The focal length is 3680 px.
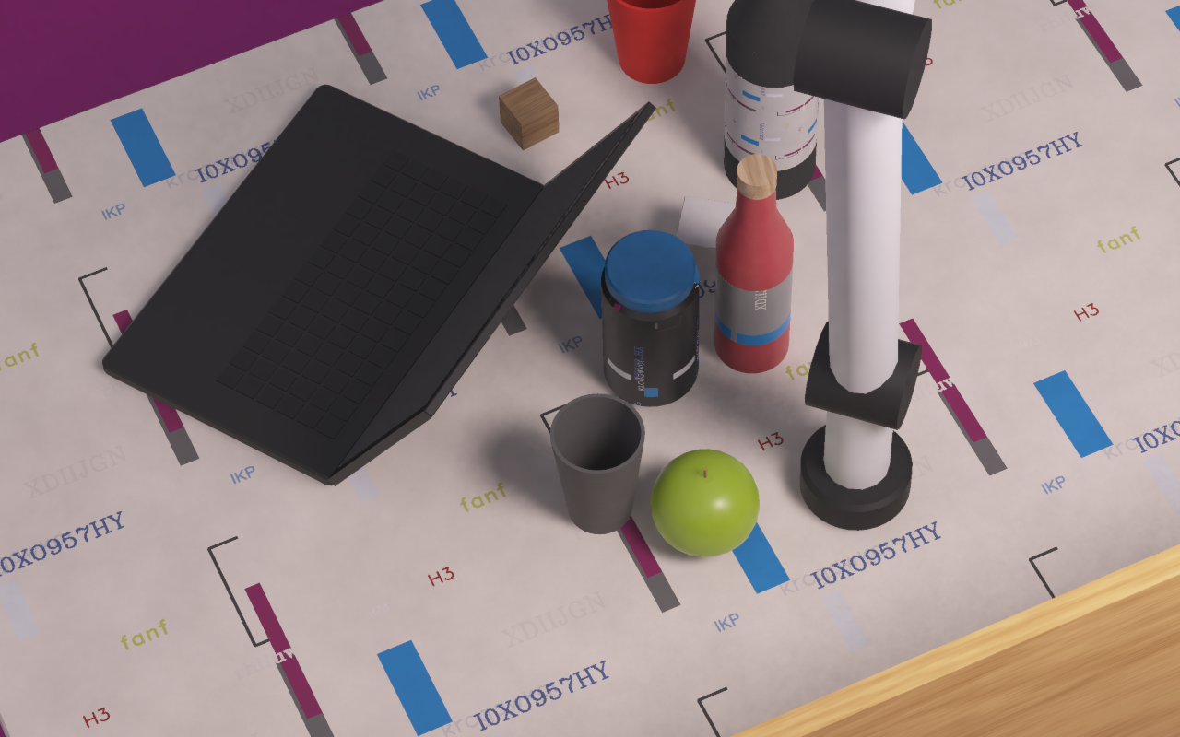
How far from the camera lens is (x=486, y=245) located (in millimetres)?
2991

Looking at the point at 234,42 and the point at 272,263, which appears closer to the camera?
the point at 272,263

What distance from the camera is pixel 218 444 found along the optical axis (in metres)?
2.904

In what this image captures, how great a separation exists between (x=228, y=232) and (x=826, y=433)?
0.539 m

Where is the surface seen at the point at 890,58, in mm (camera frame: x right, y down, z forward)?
(186, -192, 2278)

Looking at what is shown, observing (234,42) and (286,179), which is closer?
(286,179)

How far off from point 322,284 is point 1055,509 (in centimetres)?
61.5

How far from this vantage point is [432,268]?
2978 millimetres

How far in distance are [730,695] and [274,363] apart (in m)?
0.464

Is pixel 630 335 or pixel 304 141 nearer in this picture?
pixel 630 335

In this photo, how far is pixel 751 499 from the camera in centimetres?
279.8

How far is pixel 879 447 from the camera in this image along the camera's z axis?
9.141ft

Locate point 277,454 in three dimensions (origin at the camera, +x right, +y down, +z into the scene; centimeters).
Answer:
(-24.5, 6.8, 288.5)

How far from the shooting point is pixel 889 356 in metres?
2.673

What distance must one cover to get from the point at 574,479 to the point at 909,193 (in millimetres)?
436

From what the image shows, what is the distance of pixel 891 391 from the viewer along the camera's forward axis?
106.48 inches

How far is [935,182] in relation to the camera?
9.947 feet
